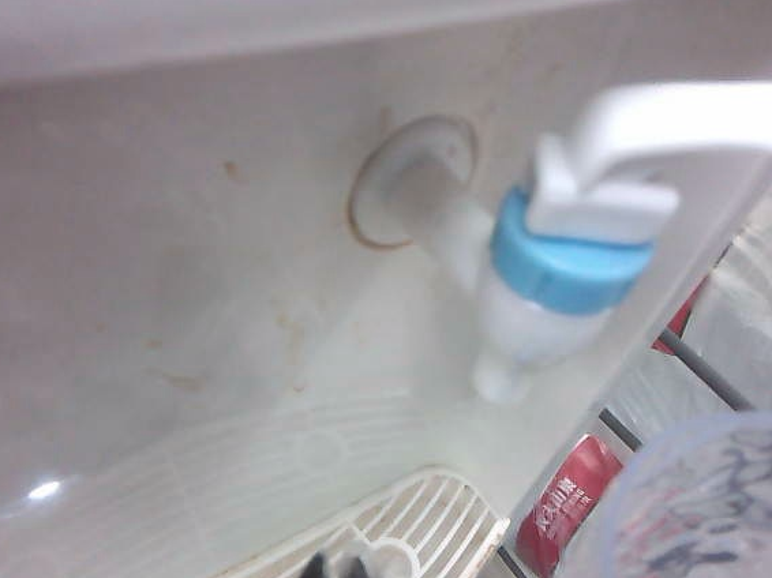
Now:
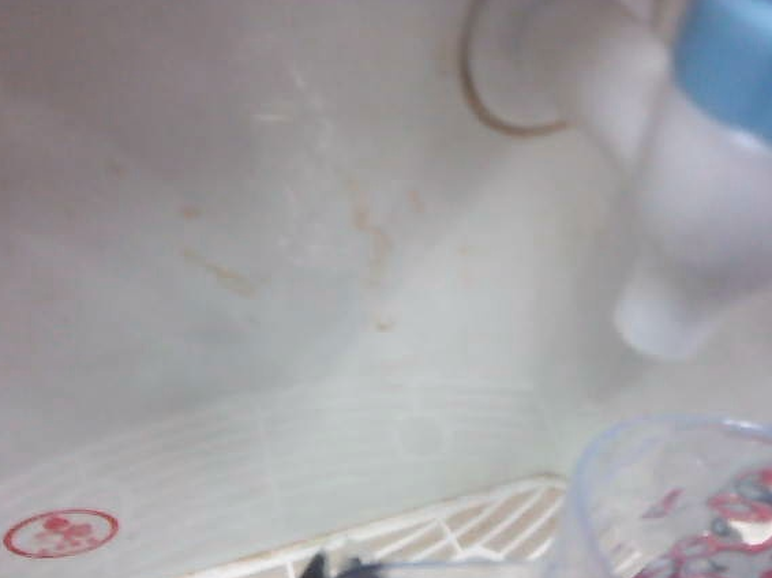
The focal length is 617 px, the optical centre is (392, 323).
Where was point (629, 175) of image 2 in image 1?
[473, 303]
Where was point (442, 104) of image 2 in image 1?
[336, 240]
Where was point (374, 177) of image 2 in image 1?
[290, 293]
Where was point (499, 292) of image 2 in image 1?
[384, 346]
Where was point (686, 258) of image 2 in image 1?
[512, 357]
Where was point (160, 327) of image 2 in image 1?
[124, 428]
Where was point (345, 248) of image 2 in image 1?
[269, 343]
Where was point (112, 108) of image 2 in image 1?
[100, 289]
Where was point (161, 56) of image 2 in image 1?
[139, 251]
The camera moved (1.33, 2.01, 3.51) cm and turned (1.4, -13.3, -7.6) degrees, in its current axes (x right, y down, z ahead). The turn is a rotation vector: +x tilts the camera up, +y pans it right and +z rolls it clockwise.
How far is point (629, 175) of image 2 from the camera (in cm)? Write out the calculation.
In image 1: (473, 303)
Lens distortion: small
Corrected for the turn = (473, 303) rotated by (-1.4, 13.3, 7.6) degrees = (627, 339)
Disparity in y = 339 - 175 = 164 px
Pixels from centre = 339 - 323 = 16 px
Depth = (focal length · move down - pixels from centre · move ahead) / disparity = (617 · 2.01 - 16 · 3.51) / 164 = (1240.17 - 56.16) / 164 = 1184.01 / 164 = 7.2 cm
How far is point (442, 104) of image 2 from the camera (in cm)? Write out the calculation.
In image 1: (336, 240)
Lens distortion: small
Corrected for the turn = (336, 240) rotated by (-1.4, 13.3, 7.6) degrees = (490, 258)
Disparity in y = 258 - 104 = 154 px
Pixels from centre = 258 - 323 = -65 px
Depth = (focal length · move down - pixels from centre · move ahead) / disparity = (617 · 2.01 - (-65) · 3.51) / 154 = (1240.17 - (-228.15)) / 154 = 1468.32 / 154 = 9.5 cm
